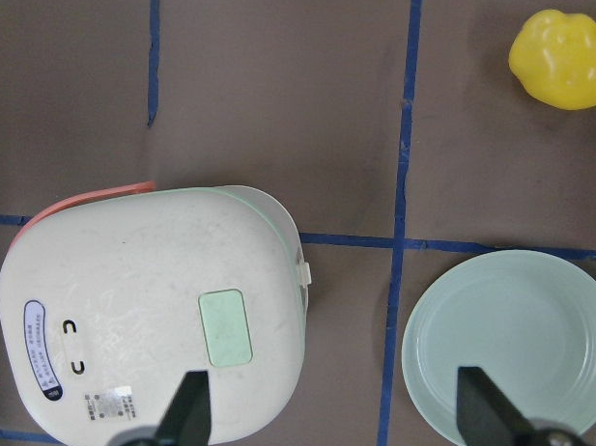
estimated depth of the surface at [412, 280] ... 44 cm.
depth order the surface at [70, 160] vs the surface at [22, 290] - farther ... The surface at [70, 160].
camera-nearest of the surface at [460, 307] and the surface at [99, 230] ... The surface at [99, 230].
